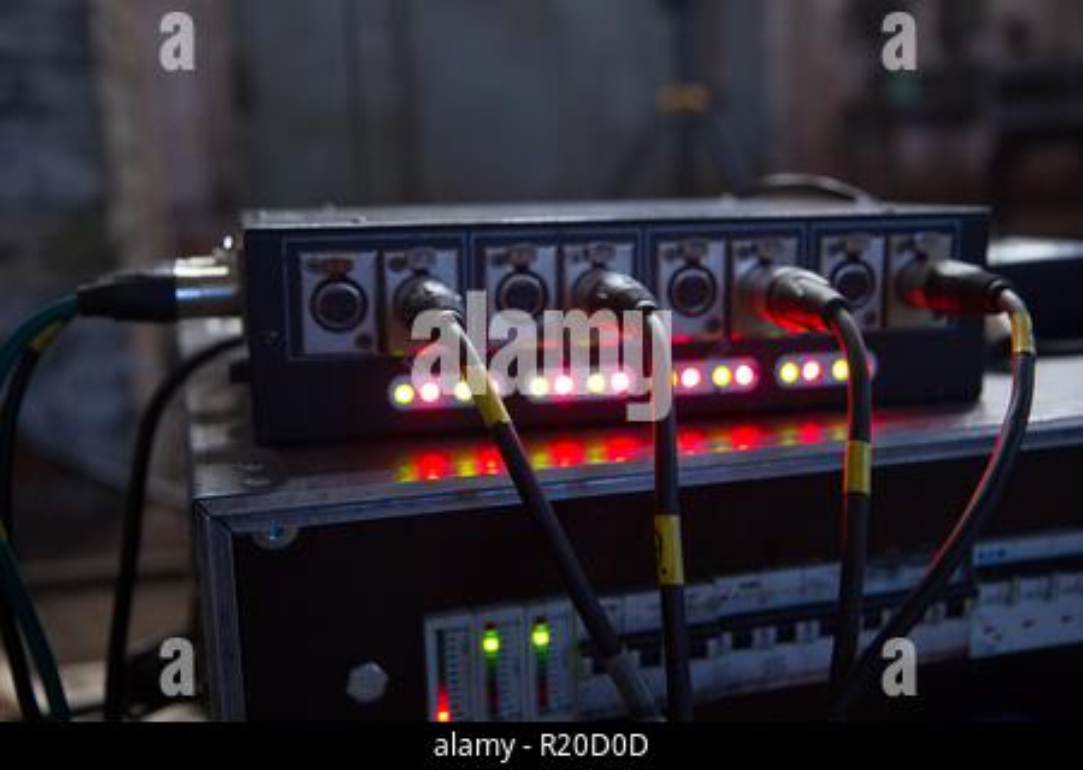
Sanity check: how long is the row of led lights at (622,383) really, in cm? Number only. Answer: 15.5
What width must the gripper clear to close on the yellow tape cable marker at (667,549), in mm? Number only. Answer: 6
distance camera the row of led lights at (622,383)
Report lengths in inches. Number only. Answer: 19.0
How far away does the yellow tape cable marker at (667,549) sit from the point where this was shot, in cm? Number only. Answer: 39.9
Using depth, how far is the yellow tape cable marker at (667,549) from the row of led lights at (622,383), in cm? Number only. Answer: 9.5
